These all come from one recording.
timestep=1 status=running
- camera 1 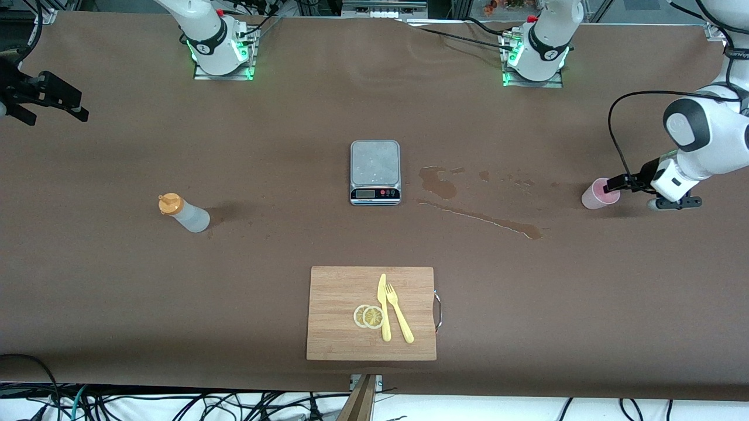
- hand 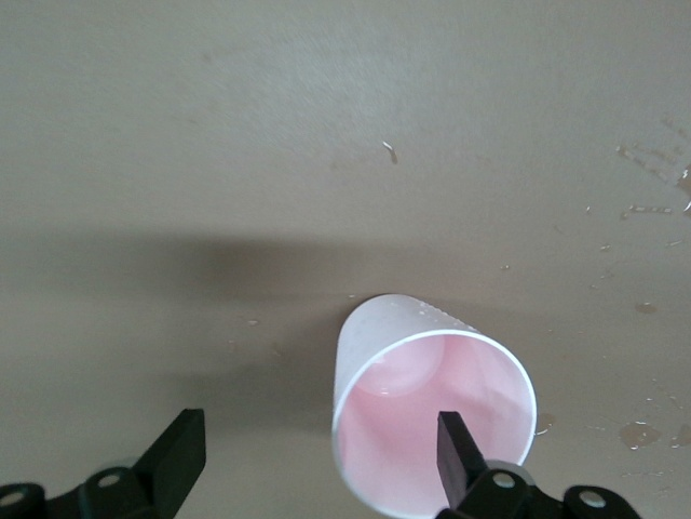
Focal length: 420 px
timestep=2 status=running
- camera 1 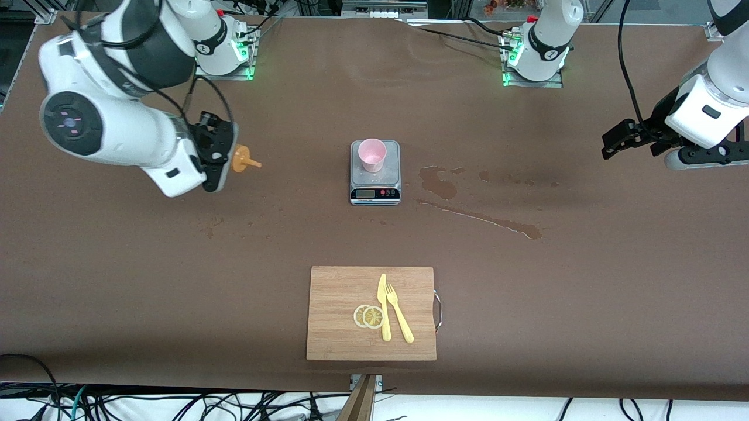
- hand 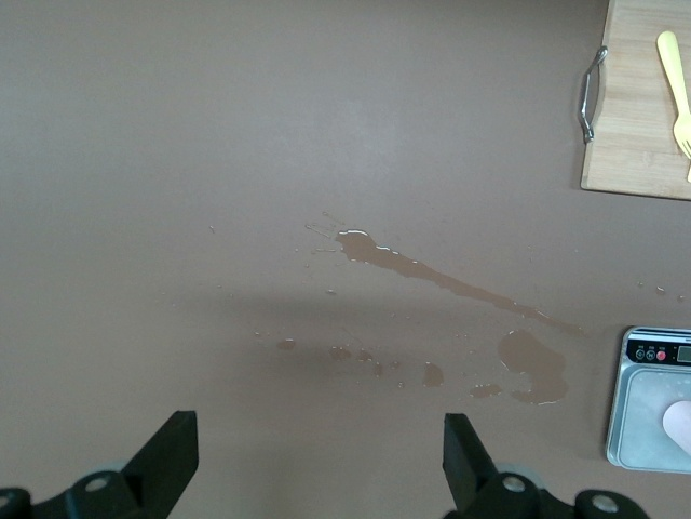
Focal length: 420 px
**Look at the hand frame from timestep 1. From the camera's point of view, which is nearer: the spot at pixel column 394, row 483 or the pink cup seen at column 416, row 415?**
spot at pixel column 394, row 483

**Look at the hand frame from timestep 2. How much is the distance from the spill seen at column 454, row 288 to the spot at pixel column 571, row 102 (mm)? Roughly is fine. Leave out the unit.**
286

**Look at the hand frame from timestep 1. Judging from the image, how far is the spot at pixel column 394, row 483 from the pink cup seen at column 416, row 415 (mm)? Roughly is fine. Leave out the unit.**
48

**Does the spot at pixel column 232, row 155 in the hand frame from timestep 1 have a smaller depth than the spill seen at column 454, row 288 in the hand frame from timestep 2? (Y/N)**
Y

